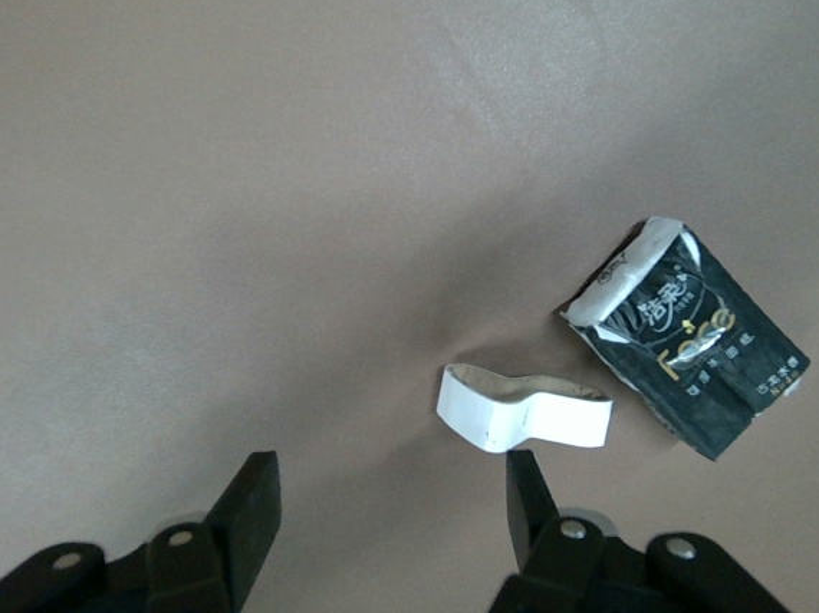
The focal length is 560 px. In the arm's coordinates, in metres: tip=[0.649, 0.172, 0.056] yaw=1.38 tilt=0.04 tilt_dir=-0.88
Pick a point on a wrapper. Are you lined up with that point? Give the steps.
Wrapper: pixel (687, 340)
Going straight down, the gripper lands at: (403, 400)
Error right in the image ≈ 0.098 m
Error up in the image ≈ 0.031 m
Image right, in the arm's axes = (cos(yaw), sin(yaw)) = (cos(1.38), sin(1.38)) = (0.190, 0.982)
Image up, in the arm's axes = (-sin(yaw), cos(yaw)) = (-0.982, 0.190)
Move = error right · image right + error up · image up = 0.098 · (0.190, 0.982) + 0.031 · (-0.982, 0.190) = (-0.012, 0.102) m
Target = tip + move = (0.649, 0.172) + (-0.012, 0.102) = (0.637, 0.274) m
Distance to move = √((-0.012)² + 0.102²) = 0.103 m
Lined up (within 0.02 m)? 0.103 ≥ 0.02, so no
